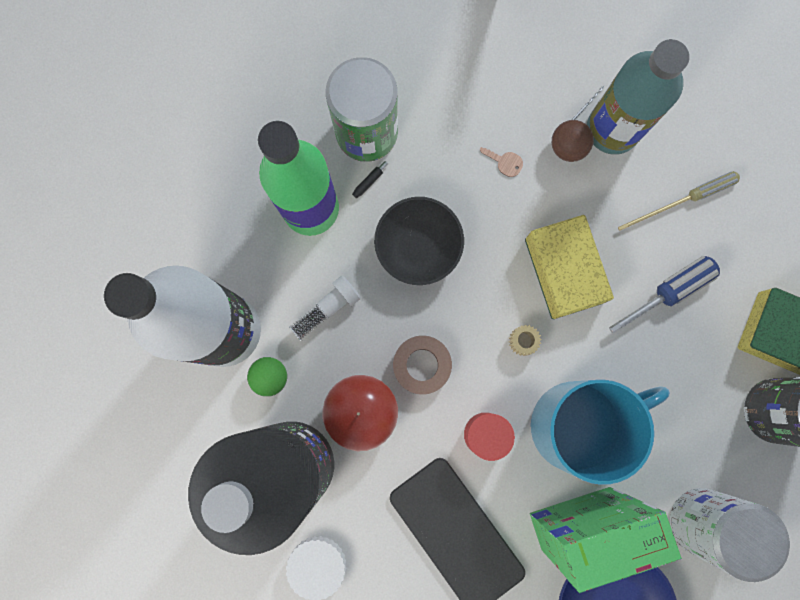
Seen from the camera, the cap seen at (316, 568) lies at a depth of 79.0 centimetres.
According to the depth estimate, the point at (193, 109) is 86.6 centimetres from the camera.
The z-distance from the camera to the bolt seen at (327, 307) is 81.6 centimetres.
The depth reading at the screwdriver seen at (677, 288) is 81.7 centimetres.
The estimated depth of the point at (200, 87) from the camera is 86.8 centimetres.
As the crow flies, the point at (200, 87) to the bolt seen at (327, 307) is 27.8 centimetres.
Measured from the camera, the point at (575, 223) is 81.0 centimetres away.
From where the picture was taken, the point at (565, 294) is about 80.2 centimetres away.
